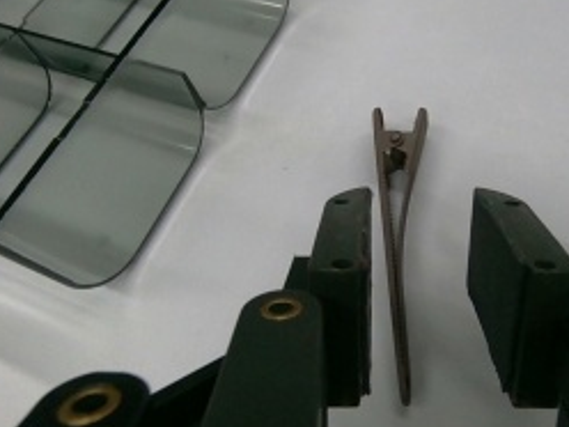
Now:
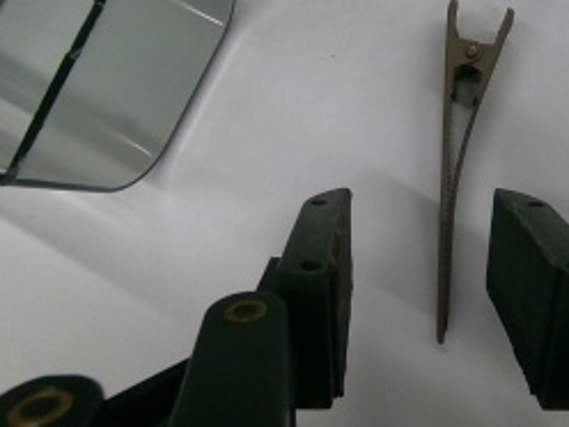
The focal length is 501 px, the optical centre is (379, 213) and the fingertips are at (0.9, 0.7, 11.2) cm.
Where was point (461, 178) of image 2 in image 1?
[404, 248]
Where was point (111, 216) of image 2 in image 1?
[74, 328]
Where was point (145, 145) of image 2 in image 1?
[116, 254]
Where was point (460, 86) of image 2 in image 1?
[393, 176]
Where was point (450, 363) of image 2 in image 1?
[416, 426]
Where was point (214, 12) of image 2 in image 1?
[184, 142]
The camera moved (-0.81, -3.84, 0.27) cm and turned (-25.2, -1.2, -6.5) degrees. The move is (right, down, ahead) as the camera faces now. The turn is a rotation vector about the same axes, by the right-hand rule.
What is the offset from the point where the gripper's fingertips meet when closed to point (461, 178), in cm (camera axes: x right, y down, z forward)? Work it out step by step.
In image 1: (404, 248)
Lens distortion: small
Corrected for the turn = (404, 248) rotated by (25.2, 1.2, 6.5) degrees = (426, 23)
Shift in y = 23 - 178 = -155 px
Pixels from centre = 23 - 213 = -190 px
Depth = (focal length * move down - pixels from centre * move ahead) / shift = (501 * (-3.84) - (-190) * 0.27) / (-155) = (-1923.84 - (-51.3)) / (-155) = -1872.54 / (-155) = 12.1 cm
Right of the camera = (x - centre x) * depth / focal length = (461 - 379) * 12.1 / 501 = 2.0 cm
Down from the camera = (y - centre y) * depth / focal length = (178 - 213) * 12.1 / 501 = -0.8 cm
Offset = (right, down, depth) - fingertips = (2.0, -0.8, 12.1) - (0.9, 0.7, 11.2) = (1.1, -1.5, 0.9) cm
If I closed now, would that point be between the fingertips? maybe
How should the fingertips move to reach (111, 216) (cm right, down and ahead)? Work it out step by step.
In image 1: (74, 328)
Lens distortion: small
Corrected for the turn = (74, 328) rotated by (25.2, 1.2, 6.5) degrees = (86, 69)
Shift in y = 69 - 216 = -147 px
Pixels from centre = 69 - 213 = -144 px
Depth = (focal length * move down - pixels from centre * move ahead) / shift = (501 * (-3.84) - (-144) * 0.27) / (-147) = (-1923.84 - (-38.88)) / (-147) = -1884.96 / (-147) = 12.8 cm
Right of the camera = (x - centre x) * depth / focal length = (111 - 379) * 12.8 / 501 = -6.8 cm
Down from the camera = (y - centre y) * depth / focal length = (216 - 213) * 12.8 / 501 = 0.1 cm
Offset = (right, down, depth) - fingertips = (-6.8, 0.1, 12.8) - (0.9, 0.7, 11.2) = (-7.7, -0.6, 1.6) cm
If I closed now, would that point be between the fingertips? no
